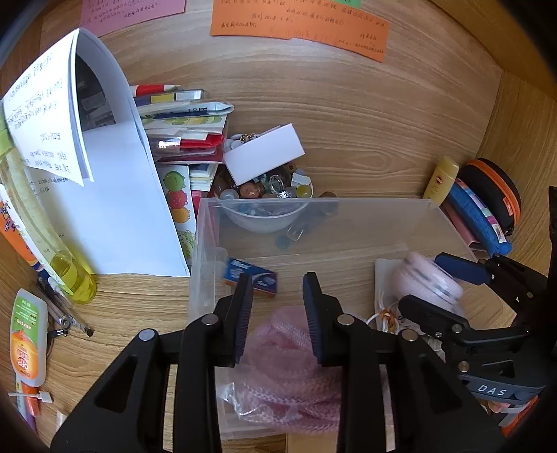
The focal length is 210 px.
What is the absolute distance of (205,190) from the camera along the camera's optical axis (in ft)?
0.539

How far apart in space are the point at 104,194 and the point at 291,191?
174mm

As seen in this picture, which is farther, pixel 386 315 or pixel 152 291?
pixel 152 291

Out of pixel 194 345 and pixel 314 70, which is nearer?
pixel 194 345

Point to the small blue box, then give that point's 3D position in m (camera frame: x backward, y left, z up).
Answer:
(264, 279), at (-0.193, 0.014, -0.049)

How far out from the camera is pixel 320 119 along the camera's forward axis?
0.790ft

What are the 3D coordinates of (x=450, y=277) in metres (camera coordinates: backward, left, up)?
(-0.134, -0.145, -0.043)

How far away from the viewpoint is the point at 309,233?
220mm

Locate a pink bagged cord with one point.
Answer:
(285,362)

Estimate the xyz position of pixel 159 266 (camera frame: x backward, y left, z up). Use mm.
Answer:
(-184, 118, -39)

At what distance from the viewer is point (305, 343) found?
0.326 ft

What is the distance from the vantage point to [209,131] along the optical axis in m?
0.125

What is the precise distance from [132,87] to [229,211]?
0.184 m

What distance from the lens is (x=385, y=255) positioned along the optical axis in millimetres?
241

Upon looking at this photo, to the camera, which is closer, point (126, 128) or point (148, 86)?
point (126, 128)

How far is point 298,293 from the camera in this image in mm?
198

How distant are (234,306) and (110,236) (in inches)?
5.83

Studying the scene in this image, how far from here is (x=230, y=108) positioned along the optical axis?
14.4 cm

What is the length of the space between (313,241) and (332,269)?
3.8 centimetres
